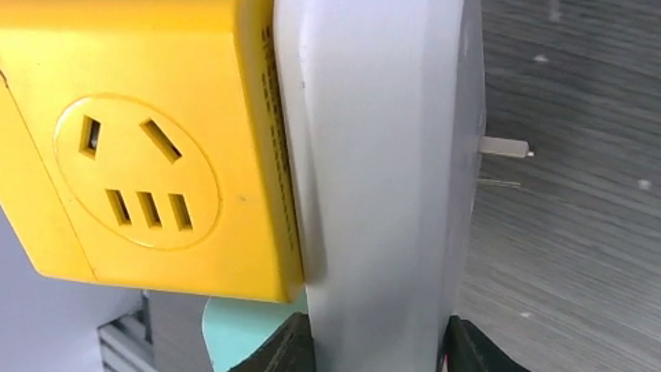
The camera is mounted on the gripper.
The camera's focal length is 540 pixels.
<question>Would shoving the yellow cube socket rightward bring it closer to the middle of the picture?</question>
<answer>yes</answer>
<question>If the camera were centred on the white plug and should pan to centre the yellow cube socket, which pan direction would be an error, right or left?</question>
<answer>right</answer>
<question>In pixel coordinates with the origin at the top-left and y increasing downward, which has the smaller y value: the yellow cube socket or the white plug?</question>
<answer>the white plug</answer>
